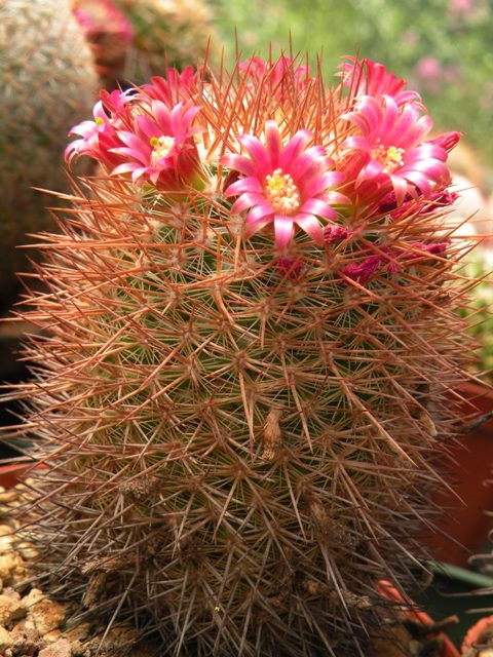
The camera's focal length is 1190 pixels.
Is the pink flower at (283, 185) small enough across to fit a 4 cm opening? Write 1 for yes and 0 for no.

1

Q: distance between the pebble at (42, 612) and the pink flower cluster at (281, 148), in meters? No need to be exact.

0.08 m

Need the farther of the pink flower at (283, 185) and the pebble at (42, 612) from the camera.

The pebble

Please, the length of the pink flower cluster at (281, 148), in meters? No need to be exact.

0.06 m

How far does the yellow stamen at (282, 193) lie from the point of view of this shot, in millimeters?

166 mm

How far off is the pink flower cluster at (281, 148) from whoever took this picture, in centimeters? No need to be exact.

17 cm

